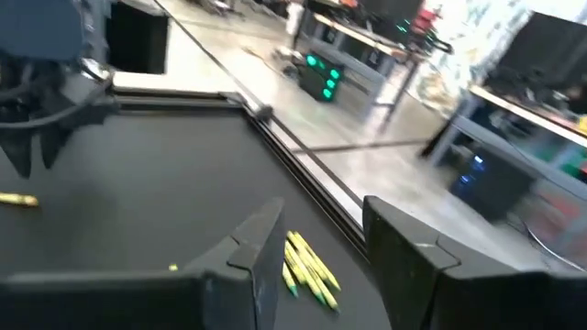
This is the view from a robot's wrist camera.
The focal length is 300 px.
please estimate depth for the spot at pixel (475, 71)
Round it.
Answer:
166 inches
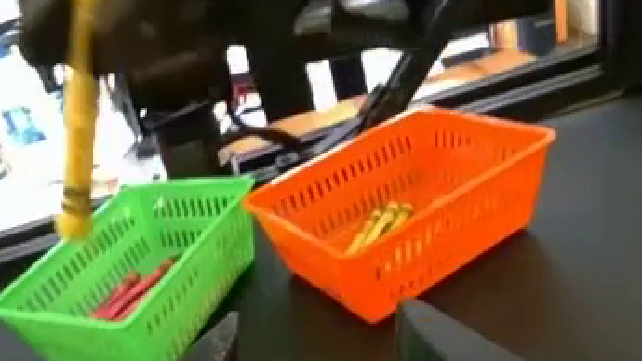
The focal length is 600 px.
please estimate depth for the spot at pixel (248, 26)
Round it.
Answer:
7 inches
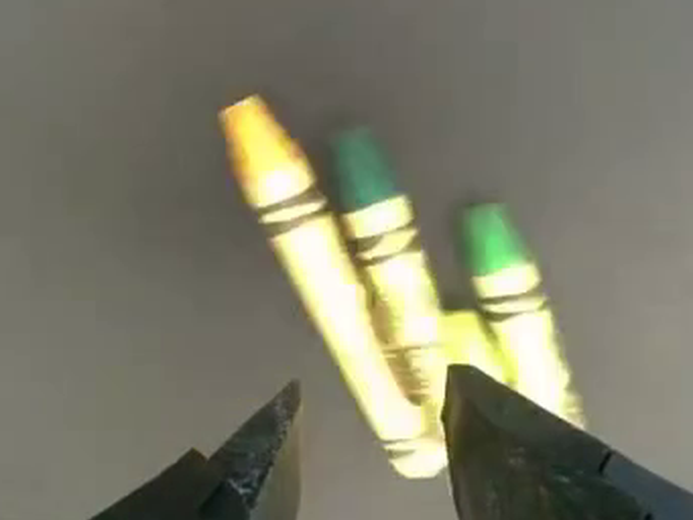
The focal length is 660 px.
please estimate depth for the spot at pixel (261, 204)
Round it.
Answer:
5 inches
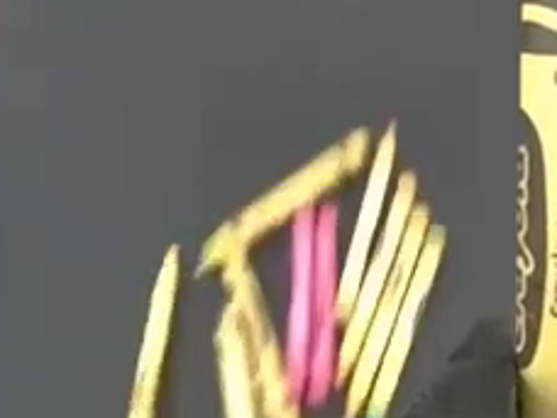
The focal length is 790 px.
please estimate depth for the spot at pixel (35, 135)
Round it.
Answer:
16 inches
